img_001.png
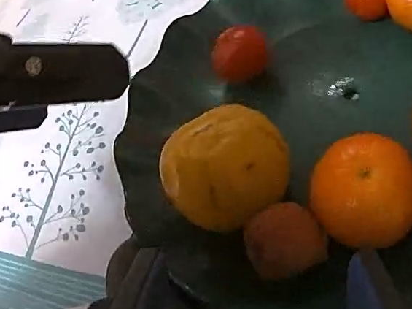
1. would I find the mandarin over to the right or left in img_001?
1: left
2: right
2
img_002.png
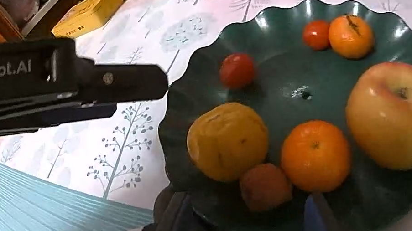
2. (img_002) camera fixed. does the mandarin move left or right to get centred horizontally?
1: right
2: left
2
